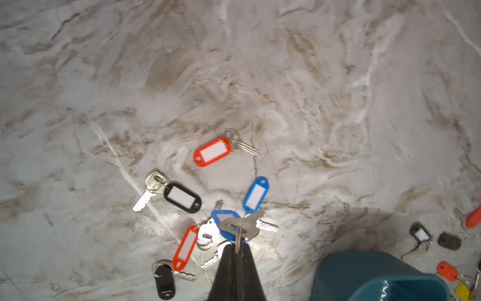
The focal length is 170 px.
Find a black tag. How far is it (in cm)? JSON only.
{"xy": [177, 195], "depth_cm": 20.4}
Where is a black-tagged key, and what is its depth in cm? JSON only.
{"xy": [164, 277], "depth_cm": 21.6}
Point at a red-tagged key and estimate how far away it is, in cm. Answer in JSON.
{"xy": [188, 243], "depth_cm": 20.3}
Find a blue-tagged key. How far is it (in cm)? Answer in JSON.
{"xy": [259, 188], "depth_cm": 22.1}
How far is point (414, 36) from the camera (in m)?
0.230
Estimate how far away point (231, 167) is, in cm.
21.4
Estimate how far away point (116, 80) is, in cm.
18.1
